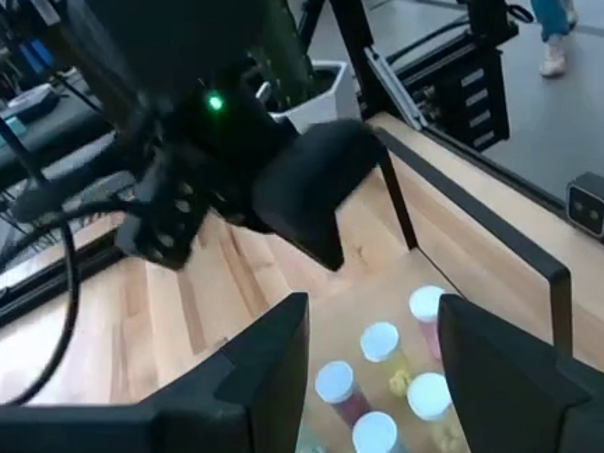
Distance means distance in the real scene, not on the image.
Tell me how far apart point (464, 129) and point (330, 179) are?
712mm

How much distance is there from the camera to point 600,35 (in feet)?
7.181

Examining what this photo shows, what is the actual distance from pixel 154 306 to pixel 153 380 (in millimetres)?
123

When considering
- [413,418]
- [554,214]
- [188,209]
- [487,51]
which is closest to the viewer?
[188,209]

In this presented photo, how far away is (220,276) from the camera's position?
1.974ft

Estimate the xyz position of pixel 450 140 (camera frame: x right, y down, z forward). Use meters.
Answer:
(0.208, -0.120, 0.620)

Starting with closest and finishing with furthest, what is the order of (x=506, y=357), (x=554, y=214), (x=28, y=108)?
1. (x=506, y=357)
2. (x=554, y=214)
3. (x=28, y=108)

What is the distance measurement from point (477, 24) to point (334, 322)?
0.640 metres

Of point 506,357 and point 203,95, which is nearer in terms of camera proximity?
point 506,357

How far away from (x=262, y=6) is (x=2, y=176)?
3.162 ft

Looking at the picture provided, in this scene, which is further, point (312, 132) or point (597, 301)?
point (597, 301)

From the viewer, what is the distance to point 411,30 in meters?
3.207

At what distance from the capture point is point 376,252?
1.697 feet

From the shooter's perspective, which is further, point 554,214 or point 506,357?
point 554,214

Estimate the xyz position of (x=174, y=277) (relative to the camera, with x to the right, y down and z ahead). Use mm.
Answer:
(-176, 71, 642)

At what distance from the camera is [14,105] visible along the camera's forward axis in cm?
105.2

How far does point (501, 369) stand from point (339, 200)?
13.6cm

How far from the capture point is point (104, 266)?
736 millimetres

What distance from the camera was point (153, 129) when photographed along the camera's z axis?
0.737 ft

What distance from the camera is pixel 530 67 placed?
2211 mm

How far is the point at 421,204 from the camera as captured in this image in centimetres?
54.6

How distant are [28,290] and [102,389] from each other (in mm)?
314

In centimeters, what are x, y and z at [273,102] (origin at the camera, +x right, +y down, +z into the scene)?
(-3.8, -16.8, 62.1)
